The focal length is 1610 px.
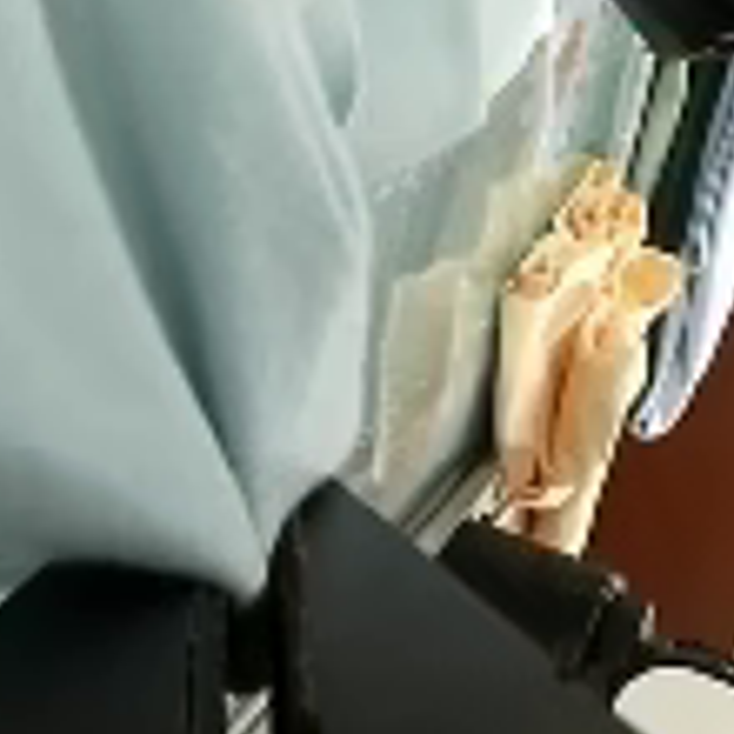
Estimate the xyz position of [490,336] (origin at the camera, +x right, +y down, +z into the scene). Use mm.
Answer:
(54, -13, 712)

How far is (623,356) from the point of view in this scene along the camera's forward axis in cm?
76.5

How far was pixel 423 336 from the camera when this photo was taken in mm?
623

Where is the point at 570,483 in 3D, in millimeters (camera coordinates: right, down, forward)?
(96, 55, 769)

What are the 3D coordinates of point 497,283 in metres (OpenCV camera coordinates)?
(0.056, -0.036, 0.701)

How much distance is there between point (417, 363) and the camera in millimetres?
621

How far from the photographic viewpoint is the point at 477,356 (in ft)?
2.306

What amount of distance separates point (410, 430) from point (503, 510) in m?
0.145

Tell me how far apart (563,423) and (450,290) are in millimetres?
154

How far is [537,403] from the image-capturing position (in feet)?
2.466

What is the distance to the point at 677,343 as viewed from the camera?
3.134ft

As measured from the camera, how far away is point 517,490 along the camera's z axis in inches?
29.93

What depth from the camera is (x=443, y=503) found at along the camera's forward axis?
0.705 metres

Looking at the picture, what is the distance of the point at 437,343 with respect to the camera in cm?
63.9
